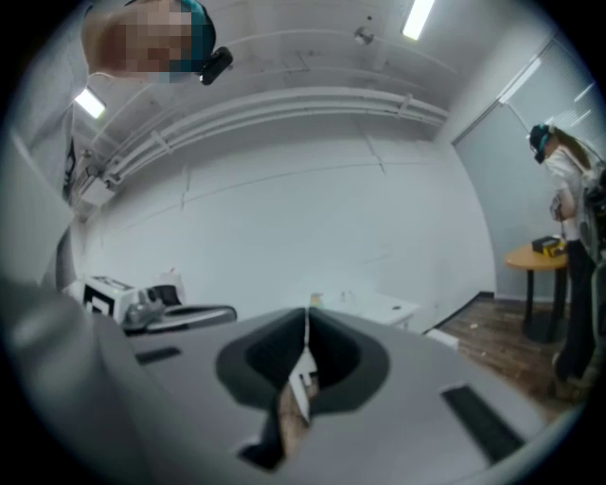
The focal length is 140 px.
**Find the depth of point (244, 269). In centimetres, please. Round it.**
about 126 cm

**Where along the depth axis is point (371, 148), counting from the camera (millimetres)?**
about 1535 mm

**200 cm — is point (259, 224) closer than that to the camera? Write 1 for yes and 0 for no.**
1

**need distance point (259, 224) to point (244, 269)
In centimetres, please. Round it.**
about 45 cm

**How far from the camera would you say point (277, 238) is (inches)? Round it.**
about 52 in

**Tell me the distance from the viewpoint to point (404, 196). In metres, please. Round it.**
about 1.41 m

